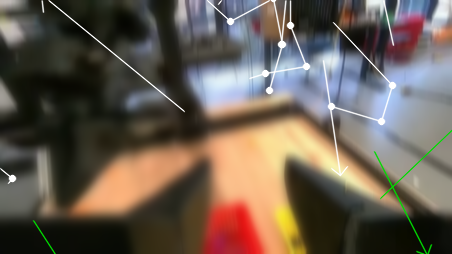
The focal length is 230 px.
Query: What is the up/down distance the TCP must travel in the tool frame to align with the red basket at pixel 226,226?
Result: down: 10.1 inches
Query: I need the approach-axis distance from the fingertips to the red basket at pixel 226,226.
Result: 8.9 inches
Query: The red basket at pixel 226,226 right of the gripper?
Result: no
